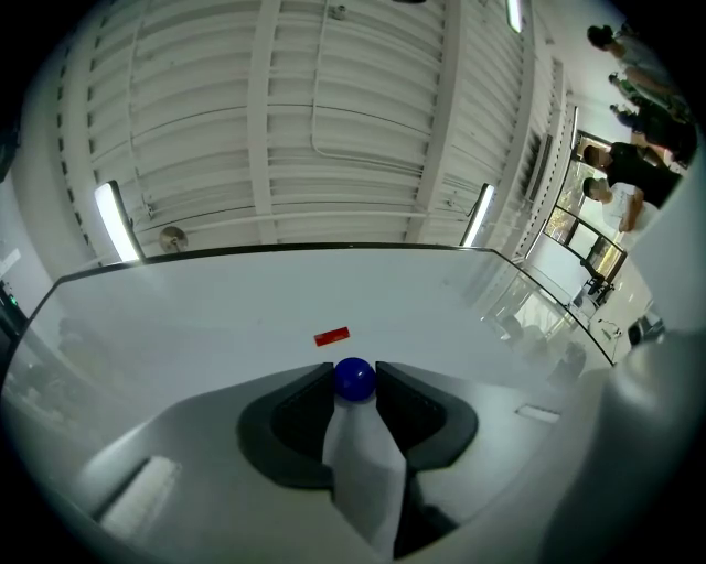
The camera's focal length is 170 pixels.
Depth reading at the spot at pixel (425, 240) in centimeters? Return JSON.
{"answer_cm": 207.6}
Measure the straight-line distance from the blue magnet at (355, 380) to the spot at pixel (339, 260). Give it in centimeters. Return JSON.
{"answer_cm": 12.8}
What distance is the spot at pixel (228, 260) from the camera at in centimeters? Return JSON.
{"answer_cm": 16.2}
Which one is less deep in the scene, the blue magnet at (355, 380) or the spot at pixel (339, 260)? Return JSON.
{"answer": "blue magnet at (355, 380)"}
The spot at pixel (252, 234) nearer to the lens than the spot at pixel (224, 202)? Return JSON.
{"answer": false}
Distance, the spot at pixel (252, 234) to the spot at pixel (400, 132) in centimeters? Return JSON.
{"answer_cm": 156.1}
